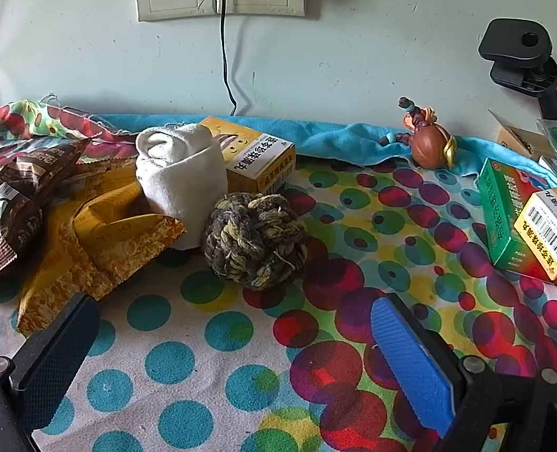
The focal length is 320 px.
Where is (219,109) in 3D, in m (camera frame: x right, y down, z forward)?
(-0.063, -0.128, 0.338)

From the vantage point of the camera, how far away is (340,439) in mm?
123

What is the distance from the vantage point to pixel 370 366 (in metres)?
0.150

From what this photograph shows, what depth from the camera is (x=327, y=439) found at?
12.3 centimetres

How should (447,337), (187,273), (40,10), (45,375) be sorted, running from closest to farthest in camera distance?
1. (45,375)
2. (447,337)
3. (187,273)
4. (40,10)

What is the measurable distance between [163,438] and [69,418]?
0.162ft

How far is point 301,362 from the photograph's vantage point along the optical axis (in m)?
0.152

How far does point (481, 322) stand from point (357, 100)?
249 millimetres

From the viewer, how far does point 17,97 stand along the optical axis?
319mm

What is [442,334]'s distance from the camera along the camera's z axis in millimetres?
163

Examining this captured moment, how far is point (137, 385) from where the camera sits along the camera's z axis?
0.442 feet

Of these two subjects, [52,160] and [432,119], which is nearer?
[52,160]

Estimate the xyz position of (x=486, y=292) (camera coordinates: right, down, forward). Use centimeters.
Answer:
(14.2, 4.6, 18.3)

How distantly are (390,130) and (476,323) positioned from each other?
0.701 ft

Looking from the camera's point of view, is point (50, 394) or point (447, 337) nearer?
point (50, 394)

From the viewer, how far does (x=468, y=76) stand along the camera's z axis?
287 mm

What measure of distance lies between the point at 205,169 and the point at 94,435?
155mm

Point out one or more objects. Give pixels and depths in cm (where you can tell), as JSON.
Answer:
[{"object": "small brown figurine", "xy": [428, 142], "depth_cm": 26.7}, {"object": "spotted cloth", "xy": [183, 370], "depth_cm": 14.4}, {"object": "yellow box", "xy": [257, 160], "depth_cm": 22.7}, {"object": "rolled white sock", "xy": [180, 173], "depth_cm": 16.7}, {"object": "knotted rope ball", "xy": [254, 240]}]
